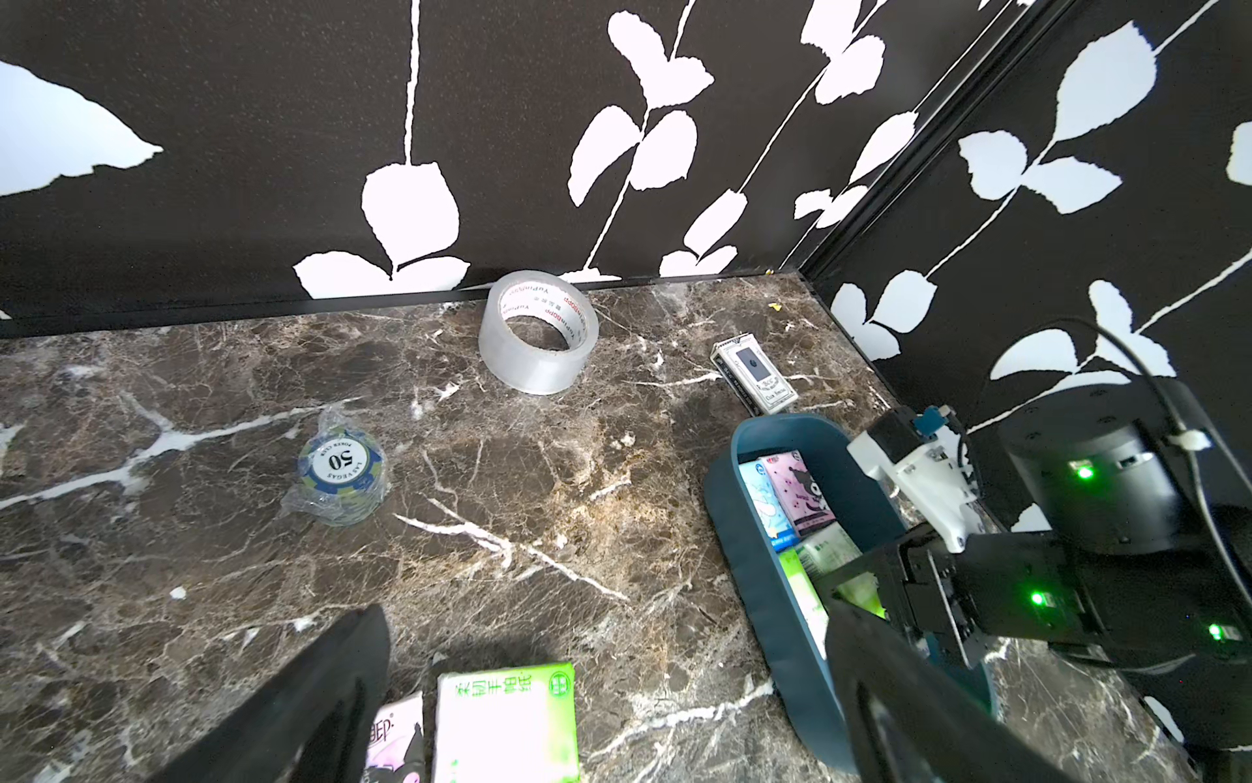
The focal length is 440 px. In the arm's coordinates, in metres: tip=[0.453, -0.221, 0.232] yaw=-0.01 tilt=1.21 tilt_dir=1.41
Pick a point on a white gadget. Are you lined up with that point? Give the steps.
White gadget: pixel (754, 373)
Going straight down, the gripper lands at: (476, 720)
Offset right in the picture ≈ 0.247 m
Offset up in the picture ≈ 0.307 m
Picture right, in the arm's axes = (cos(yaw), sin(yaw)) = (cos(-0.01), sin(-0.01)) = (1.000, -0.010)
Picture up, in the arm's axes = (-sin(yaw), cos(yaw)) = (0.010, 1.000)
Move = offset right × picture right + offset up × picture up = 0.247 × (1.000, -0.010) + 0.307 × (0.010, 1.000) = (0.250, 0.305) m
New position = tip + move = (0.453, -0.221) + (0.250, 0.305) = (0.703, 0.084) m
Distance to move = √(0.250² + 0.305²) = 0.394 m
Lined up (within 0.02 m)? 0.394 ≥ 0.02, so no
